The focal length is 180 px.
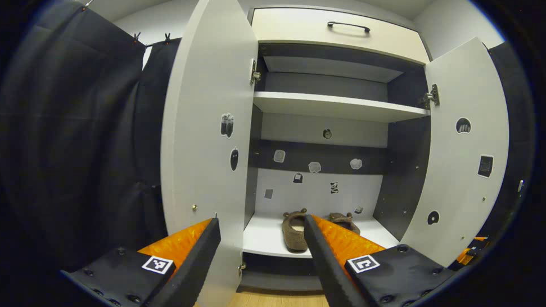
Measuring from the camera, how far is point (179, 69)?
127 millimetres

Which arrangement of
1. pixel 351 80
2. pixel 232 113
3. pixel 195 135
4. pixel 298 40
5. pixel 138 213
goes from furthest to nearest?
1. pixel 138 213
2. pixel 351 80
3. pixel 298 40
4. pixel 232 113
5. pixel 195 135

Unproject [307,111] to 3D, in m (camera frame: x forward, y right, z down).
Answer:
(0.543, 0.111, -0.150)

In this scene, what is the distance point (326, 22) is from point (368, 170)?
0.616m

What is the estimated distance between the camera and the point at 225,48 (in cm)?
20.1

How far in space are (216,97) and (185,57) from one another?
3.22 inches

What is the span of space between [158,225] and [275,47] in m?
1.200

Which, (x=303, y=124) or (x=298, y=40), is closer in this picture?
(x=298, y=40)

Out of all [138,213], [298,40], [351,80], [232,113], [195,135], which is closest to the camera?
[195,135]

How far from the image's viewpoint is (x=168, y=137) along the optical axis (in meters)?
0.132

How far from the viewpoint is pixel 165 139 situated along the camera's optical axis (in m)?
0.132

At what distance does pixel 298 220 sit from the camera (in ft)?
1.801

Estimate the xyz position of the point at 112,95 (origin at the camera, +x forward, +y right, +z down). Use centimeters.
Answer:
(67.7, -92.7, -35.5)

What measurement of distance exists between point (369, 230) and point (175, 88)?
2.456 ft

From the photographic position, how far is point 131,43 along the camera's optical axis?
2.359 feet

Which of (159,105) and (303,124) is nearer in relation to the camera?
(303,124)

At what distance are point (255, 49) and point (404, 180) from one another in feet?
2.134

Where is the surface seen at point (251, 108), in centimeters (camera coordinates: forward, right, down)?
(38.6, -4.8, -11.4)

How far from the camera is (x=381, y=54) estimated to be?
1.167 ft

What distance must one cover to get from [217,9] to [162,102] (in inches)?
37.18

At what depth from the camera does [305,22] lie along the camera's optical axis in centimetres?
35.4

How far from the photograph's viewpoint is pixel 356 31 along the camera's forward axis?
1.116 ft

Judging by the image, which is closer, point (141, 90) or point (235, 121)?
point (235, 121)
